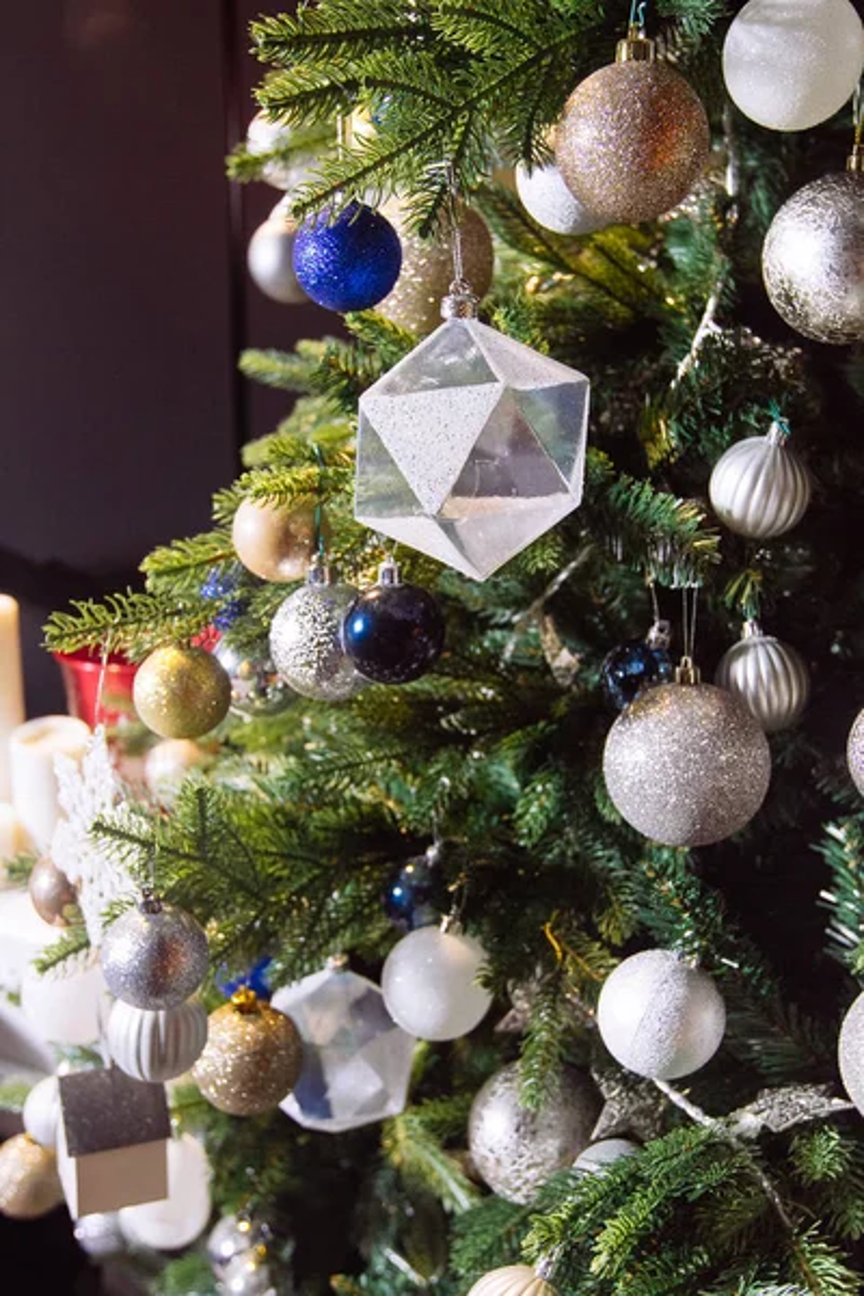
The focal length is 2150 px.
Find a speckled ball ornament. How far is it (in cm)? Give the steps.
Pixel: (631, 137)
Edge pixels: (618, 223), (646, 39)
Span in the image = sqrt((646 - 618)**2 + (223 - 39)**2) = 186 px
Real span ~ 8.2 cm
Distance from the camera = focal length * real span / span in the image = 2150 * 8.2 / 186 = 94.8 cm
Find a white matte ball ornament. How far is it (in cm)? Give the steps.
Pixel: (659, 1016)
Edge pixels: (614, 970), (707, 1061)
Span in the image = sqrt((707 - 614)**2 + (1061 - 970)**2) = 130 px
Real span ~ 6.4 cm
Distance from the camera = focal length * real span / span in the image = 2150 * 6.4 / 130 = 105.8 cm
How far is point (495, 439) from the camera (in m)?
0.947
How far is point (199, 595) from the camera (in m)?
1.186
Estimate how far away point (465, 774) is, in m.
1.192
